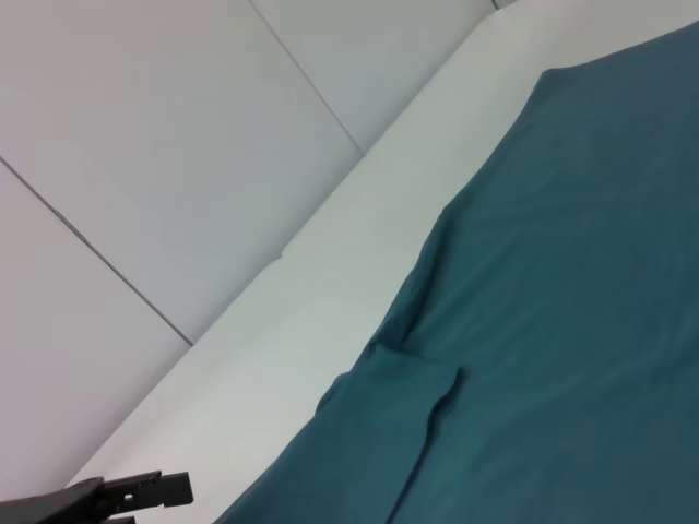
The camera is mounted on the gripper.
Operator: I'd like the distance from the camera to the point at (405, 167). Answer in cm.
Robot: 83.0
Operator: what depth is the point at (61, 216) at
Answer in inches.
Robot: 30.4
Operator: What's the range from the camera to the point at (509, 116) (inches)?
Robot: 29.0
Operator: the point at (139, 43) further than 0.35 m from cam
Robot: yes
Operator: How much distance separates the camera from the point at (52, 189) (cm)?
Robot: 76.6
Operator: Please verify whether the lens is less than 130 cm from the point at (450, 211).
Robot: yes
